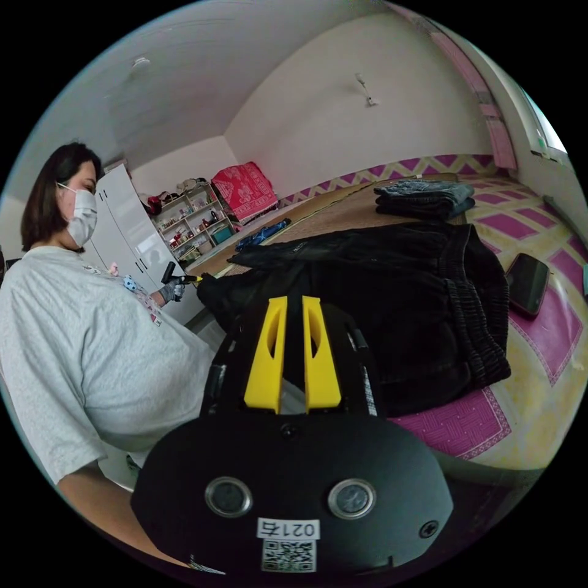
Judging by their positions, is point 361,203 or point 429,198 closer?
point 429,198

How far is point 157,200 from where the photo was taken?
7.700ft

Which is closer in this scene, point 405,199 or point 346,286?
point 346,286

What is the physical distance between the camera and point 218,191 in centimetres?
291.7

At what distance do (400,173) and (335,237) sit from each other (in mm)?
1986

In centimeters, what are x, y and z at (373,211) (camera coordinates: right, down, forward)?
(43.9, -45.9, 79.4)

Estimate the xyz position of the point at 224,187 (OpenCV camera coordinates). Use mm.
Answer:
(-1340, -2191, 2902)

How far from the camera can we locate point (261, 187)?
321.0 centimetres

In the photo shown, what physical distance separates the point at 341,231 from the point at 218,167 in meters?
3.983

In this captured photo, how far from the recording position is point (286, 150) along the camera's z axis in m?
2.465

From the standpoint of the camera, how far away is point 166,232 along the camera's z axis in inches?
106.58

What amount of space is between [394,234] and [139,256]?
3.211 meters

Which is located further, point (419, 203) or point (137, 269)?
point (137, 269)

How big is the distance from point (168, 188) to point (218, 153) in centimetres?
143.9

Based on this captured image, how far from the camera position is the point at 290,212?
6.992 ft

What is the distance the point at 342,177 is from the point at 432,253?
2.568 m

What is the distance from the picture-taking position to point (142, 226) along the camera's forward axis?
2.004 metres

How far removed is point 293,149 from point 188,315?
11.313ft

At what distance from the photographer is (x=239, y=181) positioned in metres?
2.998

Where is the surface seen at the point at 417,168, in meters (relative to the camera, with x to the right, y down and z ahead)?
(1.499, -1.531, 1.375)

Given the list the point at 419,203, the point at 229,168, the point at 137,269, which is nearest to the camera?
the point at 419,203

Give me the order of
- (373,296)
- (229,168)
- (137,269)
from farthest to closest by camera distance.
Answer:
(229,168), (137,269), (373,296)

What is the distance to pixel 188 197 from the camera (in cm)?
275.8
